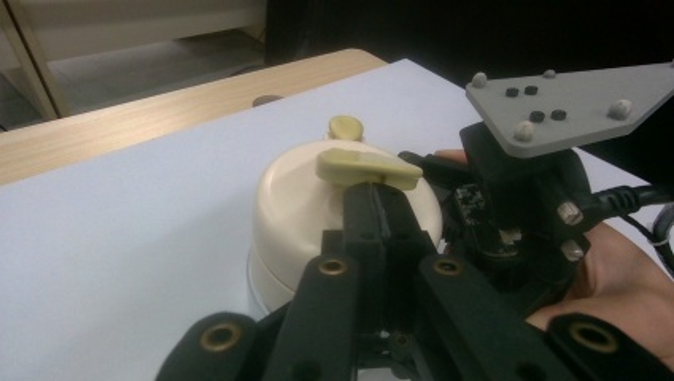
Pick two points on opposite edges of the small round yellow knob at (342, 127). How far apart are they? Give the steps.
Physical size ≈ 1.8 cm
Endpoints: (329, 127), (363, 127)
Size in pixels = 363 − 329 = 34 px
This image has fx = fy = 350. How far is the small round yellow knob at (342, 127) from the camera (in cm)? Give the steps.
Depth = focal length × physical size / size in pixels = 350 × 1.8 / 34 = 18.5 cm
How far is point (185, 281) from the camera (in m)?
0.222
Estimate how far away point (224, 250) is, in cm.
24.5
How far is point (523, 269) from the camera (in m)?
0.132
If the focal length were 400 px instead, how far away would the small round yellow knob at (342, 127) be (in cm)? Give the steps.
Depth = focal length × physical size / size in pixels = 400 × 1.8 / 34 = 21.2 cm
